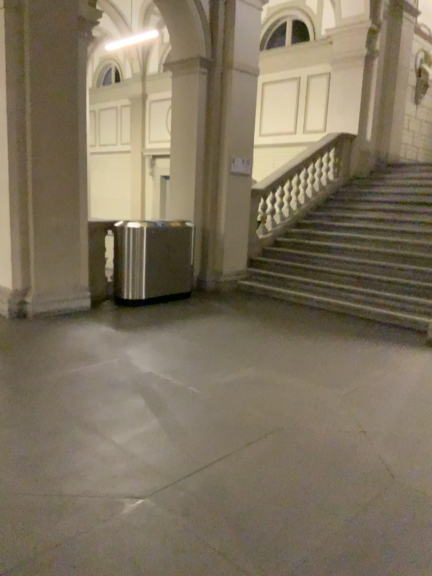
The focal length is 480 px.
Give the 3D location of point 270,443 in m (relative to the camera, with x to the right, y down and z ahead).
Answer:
(0.31, 0.92, 2.73)

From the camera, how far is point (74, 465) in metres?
2.41

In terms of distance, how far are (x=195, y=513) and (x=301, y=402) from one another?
139cm

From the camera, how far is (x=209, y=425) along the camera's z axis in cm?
292

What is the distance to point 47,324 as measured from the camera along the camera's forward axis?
487 cm

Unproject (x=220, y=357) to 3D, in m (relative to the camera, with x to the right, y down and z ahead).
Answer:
(0.05, 0.65, 4.12)

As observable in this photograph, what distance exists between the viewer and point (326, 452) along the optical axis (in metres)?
2.66

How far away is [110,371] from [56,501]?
1.59m

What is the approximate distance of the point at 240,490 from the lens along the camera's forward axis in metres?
2.27

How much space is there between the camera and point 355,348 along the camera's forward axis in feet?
14.7

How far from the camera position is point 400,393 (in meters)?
3.50

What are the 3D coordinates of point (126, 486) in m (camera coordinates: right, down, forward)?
(-0.42, 0.97, 2.27)

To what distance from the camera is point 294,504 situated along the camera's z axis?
86.2 inches

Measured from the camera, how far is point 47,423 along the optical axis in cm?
284

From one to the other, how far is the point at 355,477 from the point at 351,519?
0.35 metres

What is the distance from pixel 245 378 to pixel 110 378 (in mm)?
1020

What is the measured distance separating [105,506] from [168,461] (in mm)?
455
